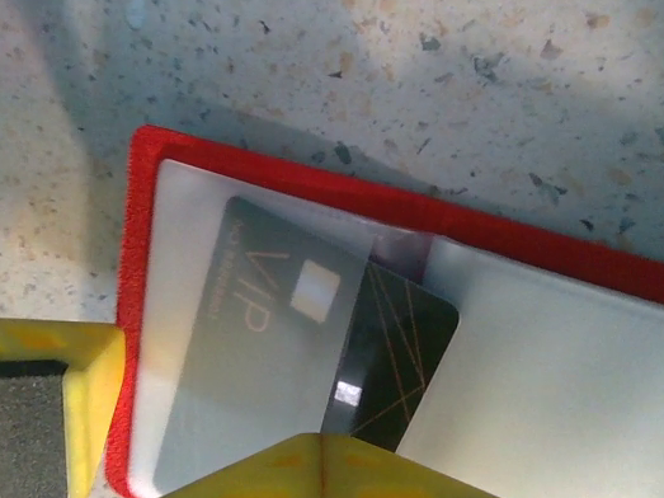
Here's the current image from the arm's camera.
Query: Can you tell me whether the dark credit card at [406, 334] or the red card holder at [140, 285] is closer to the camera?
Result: The dark credit card.
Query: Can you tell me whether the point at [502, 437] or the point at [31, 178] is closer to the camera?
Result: The point at [502, 437].
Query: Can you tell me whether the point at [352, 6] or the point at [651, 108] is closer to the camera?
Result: The point at [651, 108].
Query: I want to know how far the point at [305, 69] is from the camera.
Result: ~4.3 inches.
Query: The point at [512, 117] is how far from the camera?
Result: ~3.5 inches.
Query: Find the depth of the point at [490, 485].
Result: ~3.7 inches.
